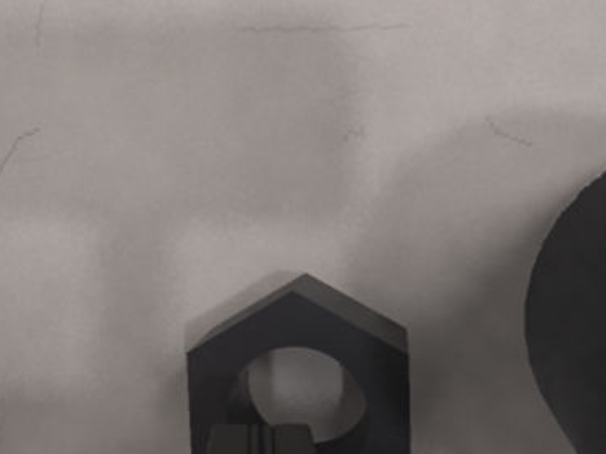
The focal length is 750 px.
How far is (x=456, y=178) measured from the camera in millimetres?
144

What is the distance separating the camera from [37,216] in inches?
6.06

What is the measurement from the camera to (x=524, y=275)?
0.472 feet

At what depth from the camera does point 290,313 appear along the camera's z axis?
129 mm

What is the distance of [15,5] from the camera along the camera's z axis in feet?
0.494

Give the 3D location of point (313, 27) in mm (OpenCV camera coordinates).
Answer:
(2, -38, 144)

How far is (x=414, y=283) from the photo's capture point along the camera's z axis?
0.146 m

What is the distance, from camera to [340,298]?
141 millimetres

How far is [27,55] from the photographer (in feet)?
0.496
